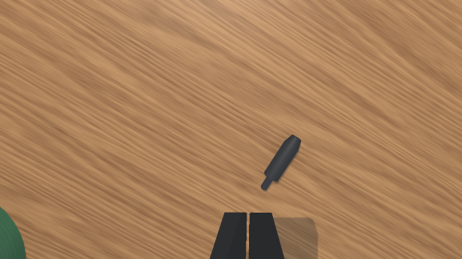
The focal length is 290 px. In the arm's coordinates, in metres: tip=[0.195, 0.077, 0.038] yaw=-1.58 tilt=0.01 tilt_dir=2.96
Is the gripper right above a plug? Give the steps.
Plug: pixel (281, 161)
Where the gripper would land: (249, 152)
Gap right in the image ≈ 0.023 m
Gap up in the image ≈ -0.003 m
Image right, in the arm's axes = (cos(yaw), sin(yaw)) = (cos(-1.58), sin(-1.58)) = (-0.009, -1.000)
Image up, in the arm's axes = (-sin(yaw), cos(yaw)) = (1.000, -0.009)
Move = gap right * image right + gap up * image up = 0.023 * (-0.009, -1.000) + (-0.003) * (1.000, -0.009) = (-0.003, -0.023) m
New position = tip + move = (0.195, 0.077) + (-0.003, -0.023) = (0.192, 0.054) m
Length of the move = sqrt((-0.003)^2 + (-0.023)^2) = 0.023 m
Lined up (within 0.02 m)? 0.023 >= 0.02, so no
